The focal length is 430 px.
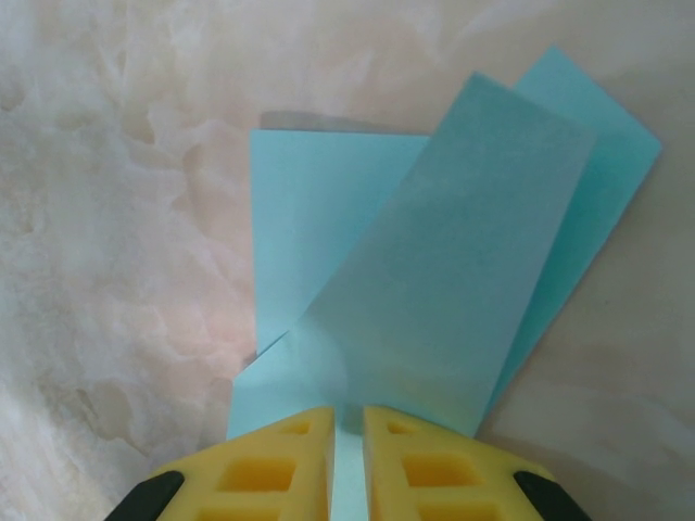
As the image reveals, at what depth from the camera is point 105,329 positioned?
0.485ft

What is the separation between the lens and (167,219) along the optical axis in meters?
0.12

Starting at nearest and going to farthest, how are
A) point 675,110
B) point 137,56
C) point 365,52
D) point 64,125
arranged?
point 675,110, point 365,52, point 137,56, point 64,125

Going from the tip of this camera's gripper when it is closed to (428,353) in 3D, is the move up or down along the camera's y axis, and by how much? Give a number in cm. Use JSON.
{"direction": "up", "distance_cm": 1.9}

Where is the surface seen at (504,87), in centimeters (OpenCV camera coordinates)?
(2.4, -2.7, 6.5)

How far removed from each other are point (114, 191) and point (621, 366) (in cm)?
13.4

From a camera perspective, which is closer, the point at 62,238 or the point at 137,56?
the point at 137,56

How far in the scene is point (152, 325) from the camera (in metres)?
0.13

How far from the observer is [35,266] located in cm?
16.7

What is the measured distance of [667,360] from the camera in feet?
0.21

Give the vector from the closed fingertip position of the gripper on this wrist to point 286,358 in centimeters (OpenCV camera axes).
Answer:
(-1.5, -1.3, 0.9)

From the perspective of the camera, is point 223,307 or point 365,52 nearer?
point 365,52

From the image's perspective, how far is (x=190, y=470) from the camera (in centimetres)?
6.4

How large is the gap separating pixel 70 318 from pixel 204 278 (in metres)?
0.08

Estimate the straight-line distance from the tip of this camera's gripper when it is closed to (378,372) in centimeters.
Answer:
1.6

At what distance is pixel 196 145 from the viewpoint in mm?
105

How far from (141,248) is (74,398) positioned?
93 mm

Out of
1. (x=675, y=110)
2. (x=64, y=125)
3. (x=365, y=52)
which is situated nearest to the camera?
(x=675, y=110)

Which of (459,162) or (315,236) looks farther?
(315,236)

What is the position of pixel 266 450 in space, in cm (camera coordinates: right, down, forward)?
(-1.3, 3.1, 7.0)

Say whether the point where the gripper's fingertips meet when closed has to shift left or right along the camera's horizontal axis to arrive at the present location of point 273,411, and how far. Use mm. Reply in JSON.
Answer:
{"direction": "left", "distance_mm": 20}

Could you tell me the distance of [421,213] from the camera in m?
0.08

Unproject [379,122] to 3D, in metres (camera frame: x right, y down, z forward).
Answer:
(0.006, -0.027, 0.079)

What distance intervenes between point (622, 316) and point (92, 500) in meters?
0.22

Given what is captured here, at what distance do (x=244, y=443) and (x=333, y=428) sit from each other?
20 millimetres

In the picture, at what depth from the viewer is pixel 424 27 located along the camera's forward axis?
71 millimetres
